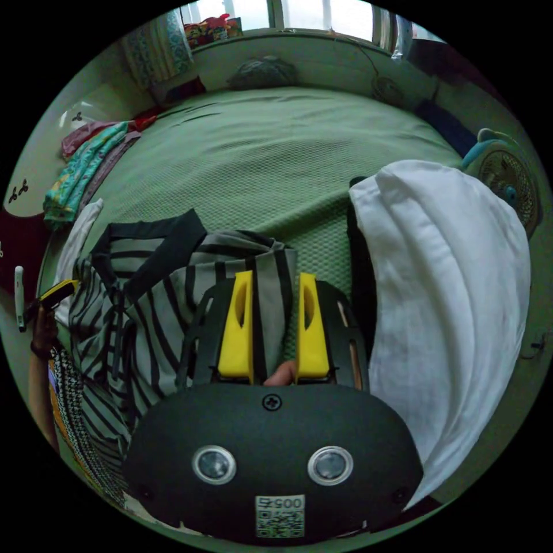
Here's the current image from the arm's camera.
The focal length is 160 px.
Query: How far does the spot at (287,225) lie from the point of view of this shot? Give it in meters. Reply in plain English.
Result: The distance between the camera and the spot at (287,225) comes out to 0.210 m.
Query: shirt visible?
Result: Yes.
